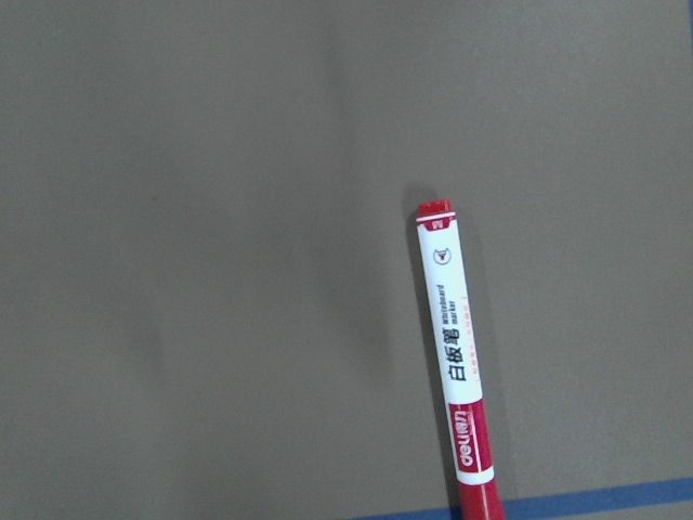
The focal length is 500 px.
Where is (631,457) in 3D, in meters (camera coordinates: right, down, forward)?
(0.124, 0.085, 0.217)

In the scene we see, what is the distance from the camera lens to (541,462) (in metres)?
0.217

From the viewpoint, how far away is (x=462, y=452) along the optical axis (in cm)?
20.8

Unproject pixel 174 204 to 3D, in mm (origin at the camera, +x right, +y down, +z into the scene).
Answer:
(-71, -24, 209)

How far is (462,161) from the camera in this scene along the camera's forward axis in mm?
210

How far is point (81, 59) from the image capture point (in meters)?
0.206

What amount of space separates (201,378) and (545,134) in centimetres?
17.7

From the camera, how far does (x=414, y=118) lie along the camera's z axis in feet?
0.685

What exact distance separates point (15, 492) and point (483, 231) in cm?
23.0

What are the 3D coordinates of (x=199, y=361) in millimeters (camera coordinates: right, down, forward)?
(-62, 42, 213)

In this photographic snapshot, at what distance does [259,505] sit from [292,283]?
0.319 ft

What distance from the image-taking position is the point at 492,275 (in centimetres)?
21.2

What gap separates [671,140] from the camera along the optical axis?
0.688 ft

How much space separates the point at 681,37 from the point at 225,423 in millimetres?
250

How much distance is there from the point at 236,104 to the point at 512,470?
0.195 metres

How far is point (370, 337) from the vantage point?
21.4cm

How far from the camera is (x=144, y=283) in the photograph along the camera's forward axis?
0.693ft

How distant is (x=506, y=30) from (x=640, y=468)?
0.196m
